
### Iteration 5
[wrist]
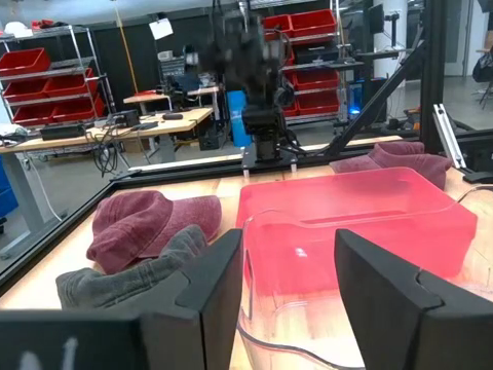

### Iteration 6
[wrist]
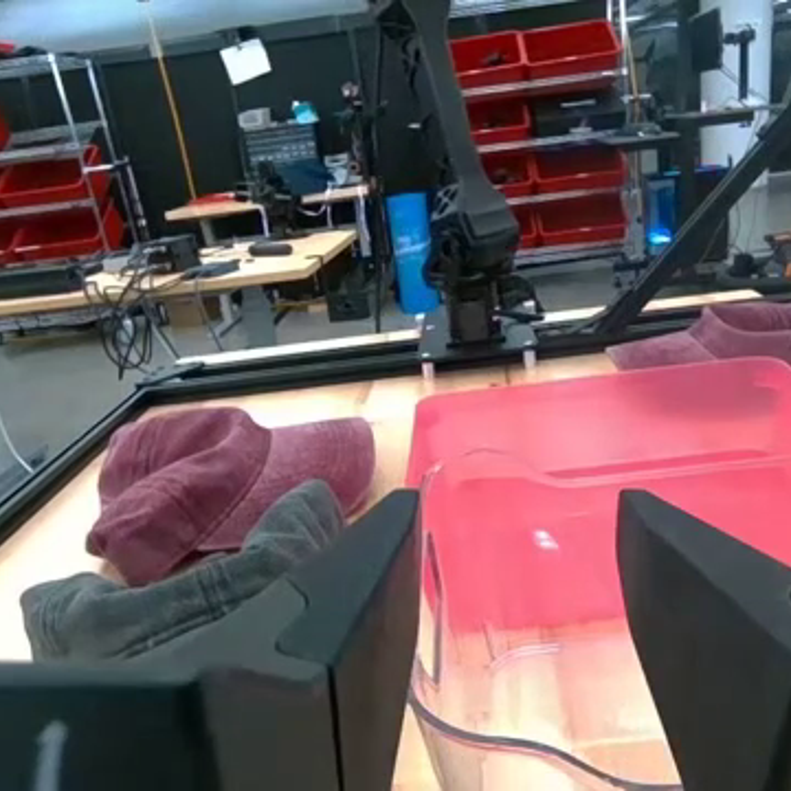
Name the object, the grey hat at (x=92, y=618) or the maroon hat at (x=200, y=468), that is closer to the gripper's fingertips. the grey hat
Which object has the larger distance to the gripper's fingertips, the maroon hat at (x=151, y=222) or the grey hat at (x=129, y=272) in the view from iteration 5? the maroon hat
